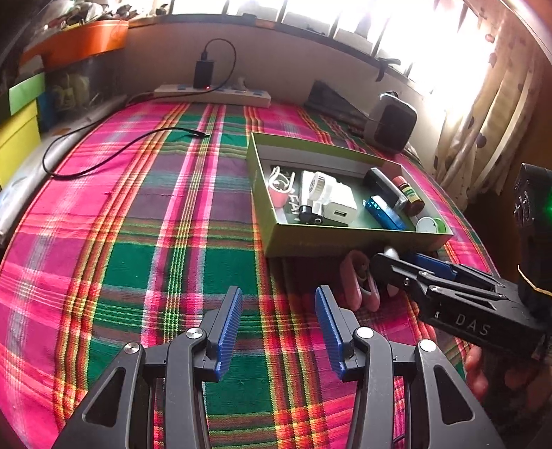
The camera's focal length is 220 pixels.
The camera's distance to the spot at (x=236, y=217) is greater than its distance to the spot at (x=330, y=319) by 9.6 centimetres.
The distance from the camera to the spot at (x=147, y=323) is 10.5 centimetres.
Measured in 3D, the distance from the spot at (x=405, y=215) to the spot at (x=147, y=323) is 30.9 centimetres.
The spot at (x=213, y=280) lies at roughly 13.8 centimetres from the camera.
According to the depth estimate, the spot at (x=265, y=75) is 45.7 centimetres from the camera.
